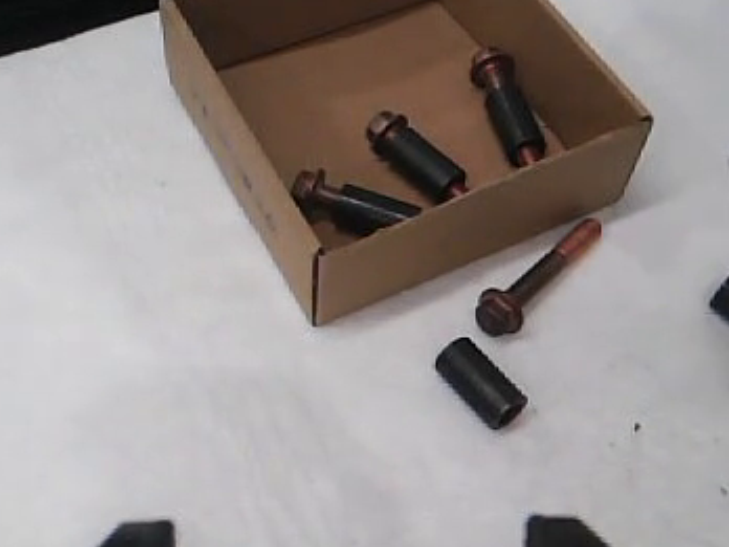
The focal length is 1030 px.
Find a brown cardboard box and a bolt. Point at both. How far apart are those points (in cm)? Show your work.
Brown cardboard box: pixel (285, 55), depth: about 48.7 cm
Bolt: pixel (499, 315), depth: about 39.5 cm
Gap in the image plane: about 14.9 cm
Depth gap = 48.7 - 39.5 = 9.2 cm
Straight-line distance = sqrt(gap in the image plane^2 + depth gap^2) = sqrt(14.9^2 + 9.2^2) = 17.5 cm
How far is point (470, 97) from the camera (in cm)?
47.6
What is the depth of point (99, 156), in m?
0.453
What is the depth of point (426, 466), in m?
0.375
